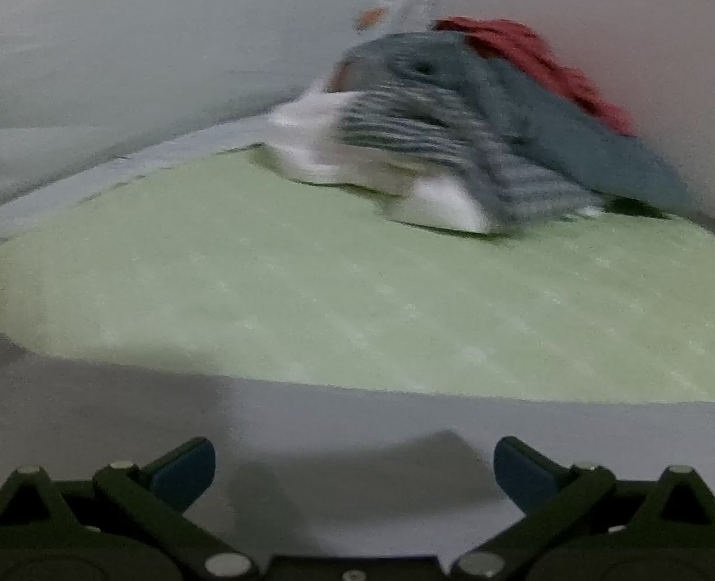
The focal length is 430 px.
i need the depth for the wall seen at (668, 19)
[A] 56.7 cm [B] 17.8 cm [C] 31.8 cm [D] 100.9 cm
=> C
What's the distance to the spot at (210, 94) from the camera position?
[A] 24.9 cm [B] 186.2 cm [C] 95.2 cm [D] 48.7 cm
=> D
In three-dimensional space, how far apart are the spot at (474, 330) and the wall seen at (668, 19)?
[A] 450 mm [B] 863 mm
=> A
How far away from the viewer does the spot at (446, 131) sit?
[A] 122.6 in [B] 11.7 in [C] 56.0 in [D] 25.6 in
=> B
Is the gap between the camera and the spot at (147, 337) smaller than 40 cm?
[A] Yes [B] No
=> A
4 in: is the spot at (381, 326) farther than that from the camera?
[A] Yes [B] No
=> A
